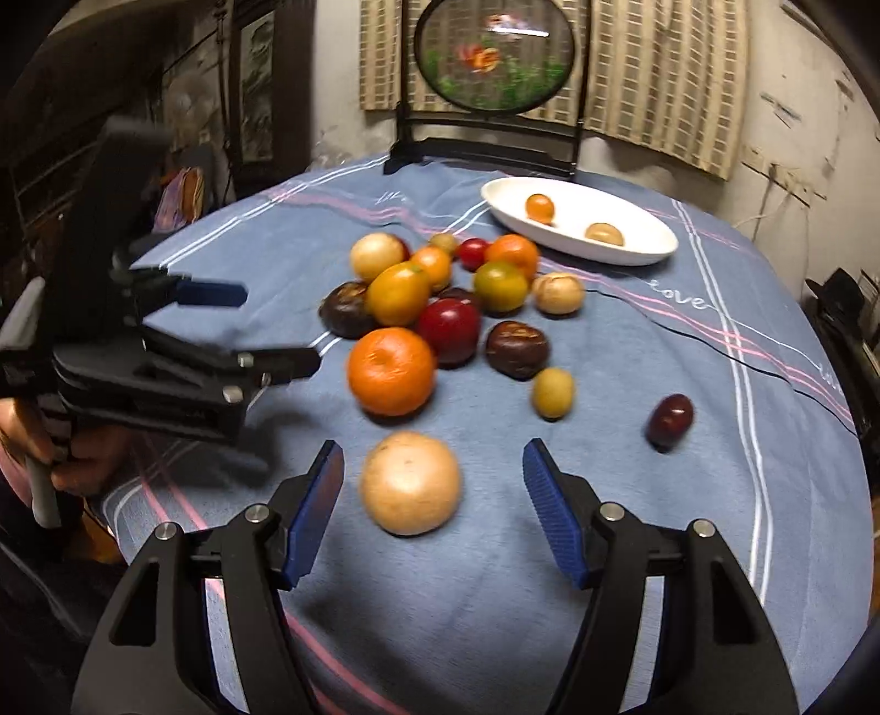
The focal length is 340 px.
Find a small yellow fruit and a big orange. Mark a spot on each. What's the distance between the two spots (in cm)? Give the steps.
Small yellow fruit: pixel (552, 391), depth ≈ 17.1 cm
Big orange: pixel (391, 372), depth ≈ 15.8 cm
Offset in the image plane ≈ 8.3 cm
Depth offset = 17.1 − 15.8 = 1.3 cm
Total distance = √(offset in the image plane² + depth offset²) = √(8.3² + 1.3²) = 8.4 cm
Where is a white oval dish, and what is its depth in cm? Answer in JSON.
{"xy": [633, 255], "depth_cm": 27.4}
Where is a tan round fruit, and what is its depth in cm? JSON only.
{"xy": [409, 484], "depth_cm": 12.2}
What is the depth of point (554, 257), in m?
0.317
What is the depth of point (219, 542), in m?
0.063
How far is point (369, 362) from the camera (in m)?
0.160
